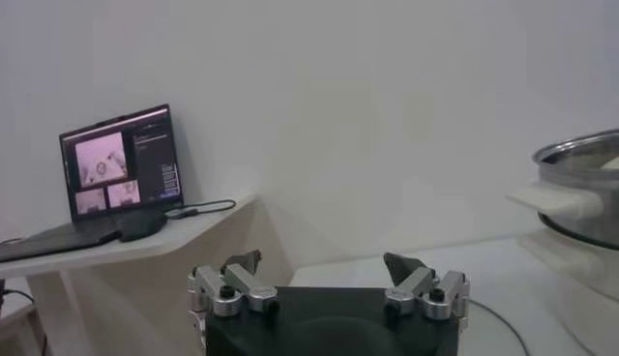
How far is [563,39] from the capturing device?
1.973ft

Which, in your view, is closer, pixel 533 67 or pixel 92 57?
pixel 533 67

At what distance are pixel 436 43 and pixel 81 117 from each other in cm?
96.5

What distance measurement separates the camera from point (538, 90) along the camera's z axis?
2.047ft

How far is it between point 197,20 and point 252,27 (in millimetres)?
152

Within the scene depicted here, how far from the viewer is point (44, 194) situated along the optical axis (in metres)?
0.981

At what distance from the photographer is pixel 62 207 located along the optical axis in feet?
3.181

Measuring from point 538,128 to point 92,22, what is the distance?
112.7cm

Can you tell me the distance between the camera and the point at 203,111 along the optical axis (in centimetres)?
81.5

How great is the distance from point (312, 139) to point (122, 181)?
53.4 cm

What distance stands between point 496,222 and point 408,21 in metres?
0.464

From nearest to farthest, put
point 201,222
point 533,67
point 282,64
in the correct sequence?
1. point 201,222
2. point 533,67
3. point 282,64

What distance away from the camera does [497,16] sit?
62.4 cm

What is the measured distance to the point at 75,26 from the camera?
879 millimetres

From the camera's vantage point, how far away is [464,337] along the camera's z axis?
42.3 centimetres

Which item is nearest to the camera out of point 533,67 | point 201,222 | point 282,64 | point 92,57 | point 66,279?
point 201,222

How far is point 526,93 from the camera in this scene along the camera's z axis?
630 mm

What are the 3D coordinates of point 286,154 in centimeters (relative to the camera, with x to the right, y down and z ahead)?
(-5.5, -7.0, 77.2)

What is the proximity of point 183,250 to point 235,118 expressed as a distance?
1.267 feet

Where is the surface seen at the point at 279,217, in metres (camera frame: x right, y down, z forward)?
(-0.076, 0.084, 0.795)

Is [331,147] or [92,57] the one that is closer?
[331,147]

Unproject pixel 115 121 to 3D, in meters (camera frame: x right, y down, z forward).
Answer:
(-0.531, -0.169, 0.866)

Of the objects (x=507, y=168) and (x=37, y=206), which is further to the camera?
(x=37, y=206)
